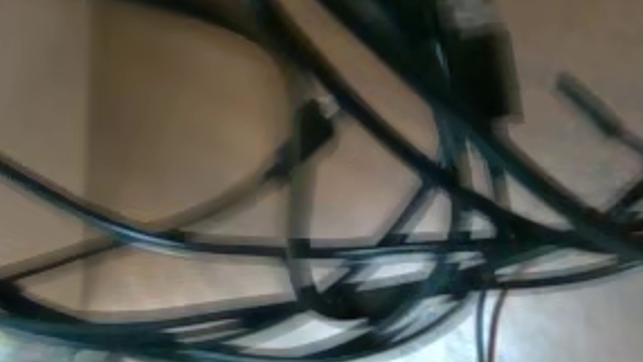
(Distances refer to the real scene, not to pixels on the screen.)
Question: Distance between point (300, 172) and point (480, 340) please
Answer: 170 mm

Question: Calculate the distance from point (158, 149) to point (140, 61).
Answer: 91 mm

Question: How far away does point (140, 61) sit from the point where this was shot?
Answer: 730 mm

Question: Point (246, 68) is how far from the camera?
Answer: 564 mm

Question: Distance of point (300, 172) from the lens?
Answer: 486 mm

